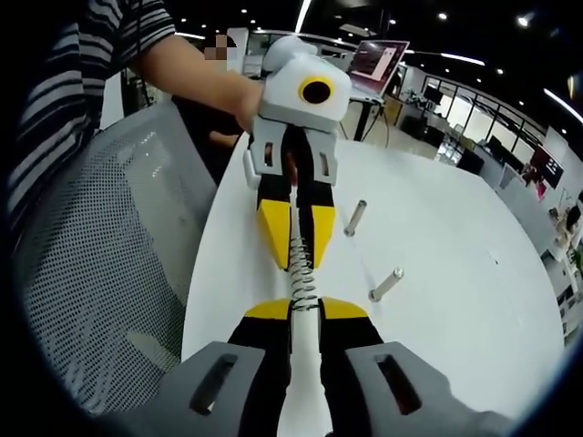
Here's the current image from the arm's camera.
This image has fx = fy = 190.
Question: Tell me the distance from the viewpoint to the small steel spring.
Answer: 4.7 inches from the camera.

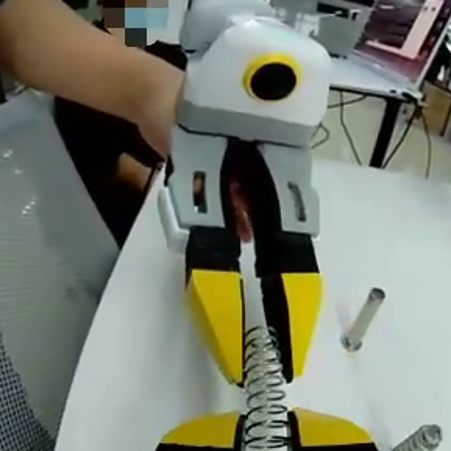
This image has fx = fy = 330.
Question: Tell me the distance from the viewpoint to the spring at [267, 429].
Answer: 4.7 inches from the camera.

